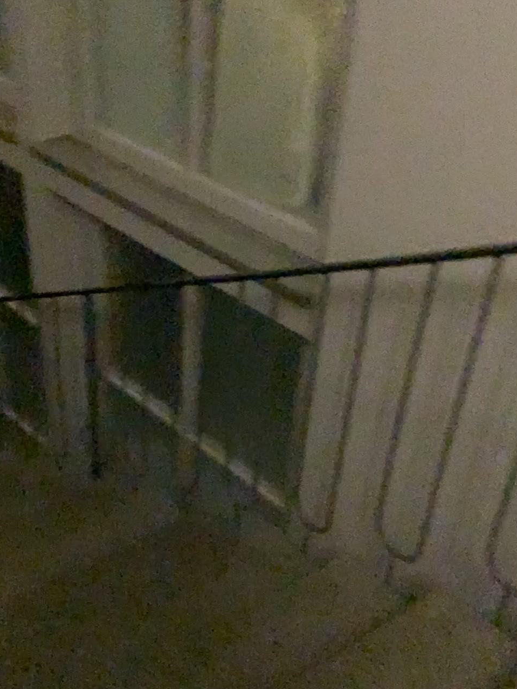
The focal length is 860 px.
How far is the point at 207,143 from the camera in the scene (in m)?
3.01

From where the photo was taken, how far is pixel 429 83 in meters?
2.00

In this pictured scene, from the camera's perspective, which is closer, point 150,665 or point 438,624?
point 438,624

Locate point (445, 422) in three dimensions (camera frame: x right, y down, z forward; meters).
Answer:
(0.51, 0.21, 2.35)

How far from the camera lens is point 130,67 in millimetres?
3099

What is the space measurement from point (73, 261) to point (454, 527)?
2.06 m

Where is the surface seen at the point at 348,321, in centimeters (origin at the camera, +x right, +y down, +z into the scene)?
(26, -7, 251)

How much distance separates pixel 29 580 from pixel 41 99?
1.85m

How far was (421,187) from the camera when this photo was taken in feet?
6.97

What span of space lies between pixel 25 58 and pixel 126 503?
69.2 inches

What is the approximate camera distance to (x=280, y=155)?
9.08 feet

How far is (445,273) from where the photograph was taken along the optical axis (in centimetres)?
218

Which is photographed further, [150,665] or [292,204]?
[292,204]

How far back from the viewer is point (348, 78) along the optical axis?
2.16 m

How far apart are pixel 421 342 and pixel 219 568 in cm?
83

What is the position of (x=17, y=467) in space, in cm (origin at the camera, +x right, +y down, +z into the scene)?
(-111, 57, 393)

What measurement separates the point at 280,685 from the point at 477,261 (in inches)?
42.3

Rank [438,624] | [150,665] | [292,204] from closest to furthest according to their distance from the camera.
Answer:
[438,624] → [150,665] → [292,204]

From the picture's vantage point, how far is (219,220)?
9.88 feet

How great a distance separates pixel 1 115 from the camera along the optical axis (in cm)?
379

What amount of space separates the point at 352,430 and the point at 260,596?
0.66m

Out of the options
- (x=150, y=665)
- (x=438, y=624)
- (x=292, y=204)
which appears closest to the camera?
(x=438, y=624)
